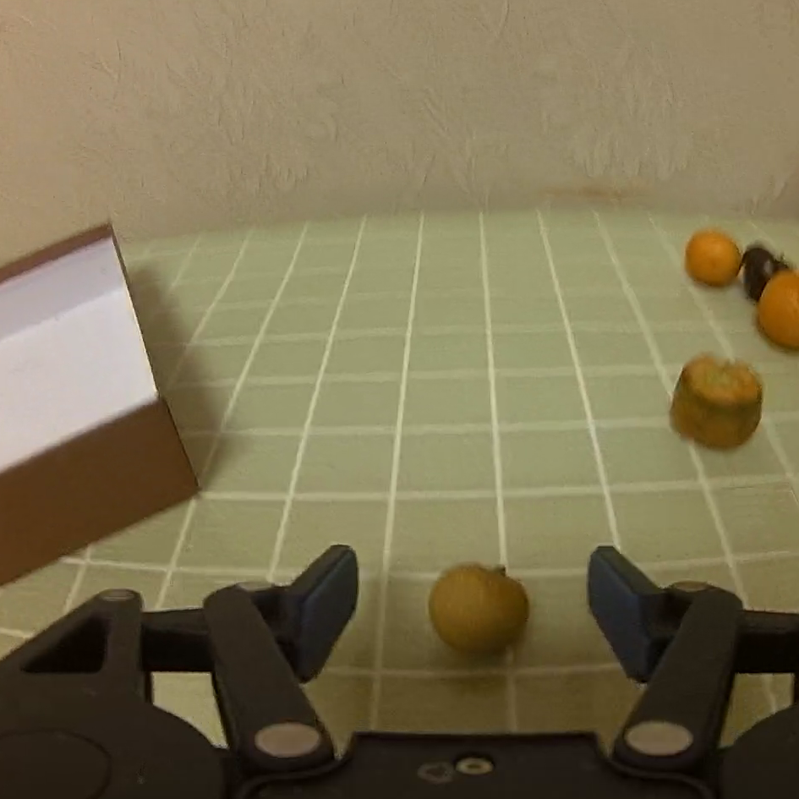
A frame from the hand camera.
Taking error as where the robot ended minus where it should be, in image x increasing rightward: if it should be at the brownish stump-shaped fruit at [716, 402] but ended at the small yellow-brown fruit at [477, 609], is the error positive or negative?
1: negative
2: positive
1

Were the brownish stump-shaped fruit at [716, 402] and the small yellow-brown fruit at [477, 609] swapped, would the camera then see the brownish stump-shaped fruit at [716, 402] to the right or left of the small yellow-brown fruit at [477, 609]?
1: left
2: right
1

